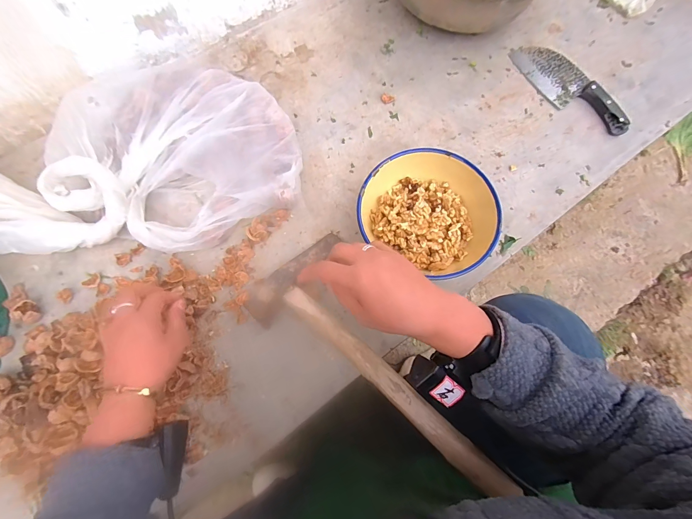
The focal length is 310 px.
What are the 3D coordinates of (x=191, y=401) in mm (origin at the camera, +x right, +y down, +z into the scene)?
(-212, 195, 428)

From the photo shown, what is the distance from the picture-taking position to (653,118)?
568 millimetres

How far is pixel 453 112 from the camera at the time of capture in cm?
57.4

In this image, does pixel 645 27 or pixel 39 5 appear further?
pixel 645 27

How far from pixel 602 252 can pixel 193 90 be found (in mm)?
989

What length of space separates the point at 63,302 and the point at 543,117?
0.852 meters

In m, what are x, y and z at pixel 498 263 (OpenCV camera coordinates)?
(0.242, 0.006, 0.497)

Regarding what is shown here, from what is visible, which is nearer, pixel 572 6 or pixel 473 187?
pixel 473 187

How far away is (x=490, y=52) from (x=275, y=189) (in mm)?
510

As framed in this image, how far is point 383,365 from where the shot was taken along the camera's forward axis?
38.7cm

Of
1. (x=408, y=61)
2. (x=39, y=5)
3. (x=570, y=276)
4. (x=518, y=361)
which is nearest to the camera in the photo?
(x=518, y=361)

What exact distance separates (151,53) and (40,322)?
0.475m

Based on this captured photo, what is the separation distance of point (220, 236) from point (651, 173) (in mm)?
1139

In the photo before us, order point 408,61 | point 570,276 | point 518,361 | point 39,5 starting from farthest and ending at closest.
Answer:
point 570,276 > point 408,61 > point 39,5 > point 518,361

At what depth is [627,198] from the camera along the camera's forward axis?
0.850 m

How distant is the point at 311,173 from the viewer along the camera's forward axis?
53.5cm

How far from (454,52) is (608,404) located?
633 mm

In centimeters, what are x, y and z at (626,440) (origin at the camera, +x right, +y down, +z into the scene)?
(22.2, 14.3, 24.8)

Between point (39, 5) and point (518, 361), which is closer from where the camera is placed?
point (518, 361)

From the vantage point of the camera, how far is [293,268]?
0.451 m

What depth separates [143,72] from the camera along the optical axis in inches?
20.19

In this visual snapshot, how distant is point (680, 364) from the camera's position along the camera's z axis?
2.476 feet

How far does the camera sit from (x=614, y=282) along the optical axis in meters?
0.787
